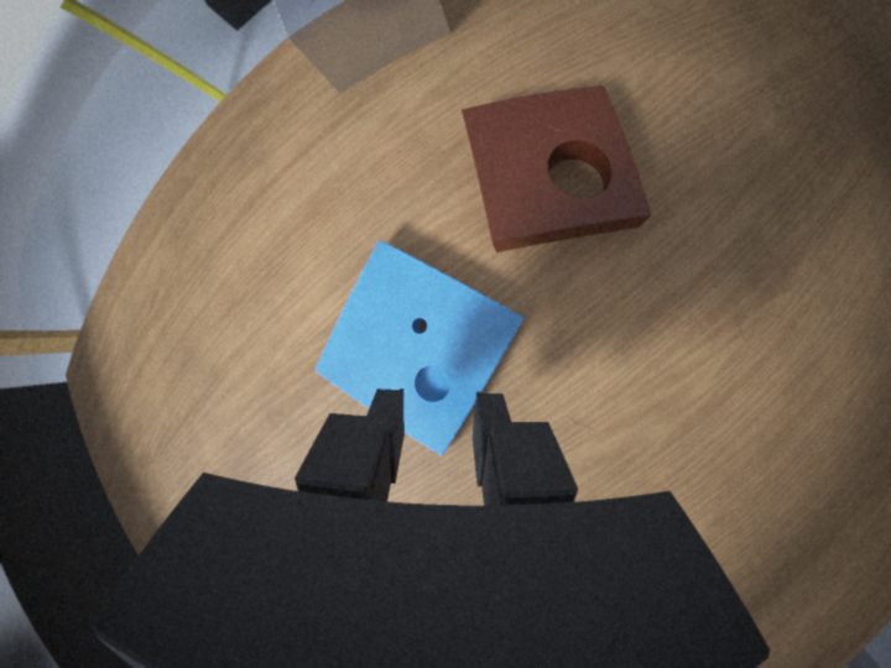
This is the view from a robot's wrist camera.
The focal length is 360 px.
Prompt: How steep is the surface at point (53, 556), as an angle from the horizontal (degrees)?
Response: About 90°

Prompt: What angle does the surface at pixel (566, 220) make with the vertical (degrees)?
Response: About 89°

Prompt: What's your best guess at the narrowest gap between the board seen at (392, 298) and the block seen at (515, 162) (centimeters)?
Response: About 2.2 cm

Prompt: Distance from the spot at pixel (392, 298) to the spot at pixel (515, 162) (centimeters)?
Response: About 8.9 cm

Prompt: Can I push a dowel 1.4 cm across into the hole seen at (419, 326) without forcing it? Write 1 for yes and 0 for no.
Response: 0

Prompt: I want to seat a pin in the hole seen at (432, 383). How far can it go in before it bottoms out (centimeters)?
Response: About 0.6 cm

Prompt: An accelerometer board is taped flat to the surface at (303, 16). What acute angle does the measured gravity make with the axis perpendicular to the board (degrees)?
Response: About 1°

